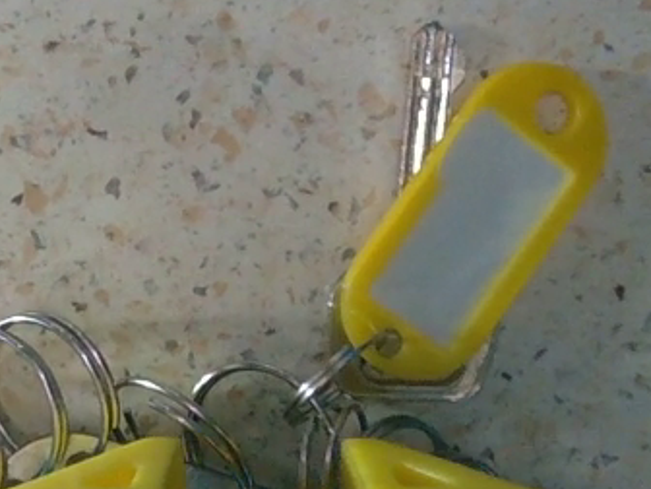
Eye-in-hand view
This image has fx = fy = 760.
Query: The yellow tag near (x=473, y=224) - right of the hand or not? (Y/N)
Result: Y
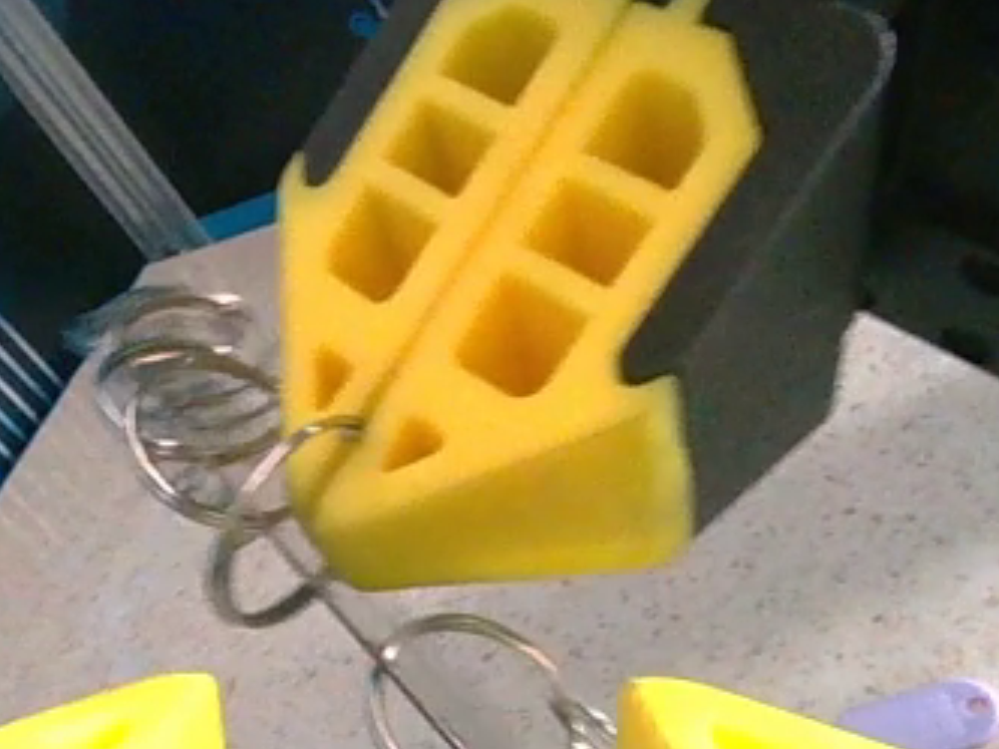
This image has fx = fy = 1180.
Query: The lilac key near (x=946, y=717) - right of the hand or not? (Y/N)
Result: Y
